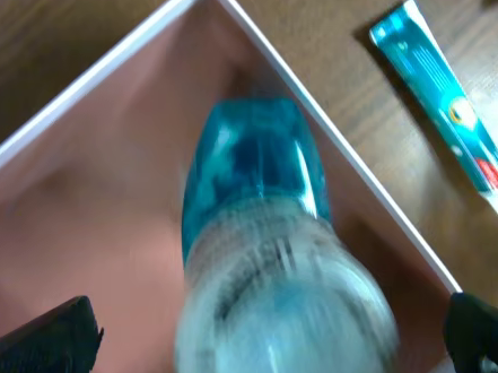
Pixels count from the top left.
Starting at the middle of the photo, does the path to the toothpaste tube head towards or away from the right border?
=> Towards.
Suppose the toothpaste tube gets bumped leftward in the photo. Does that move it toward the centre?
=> Yes.
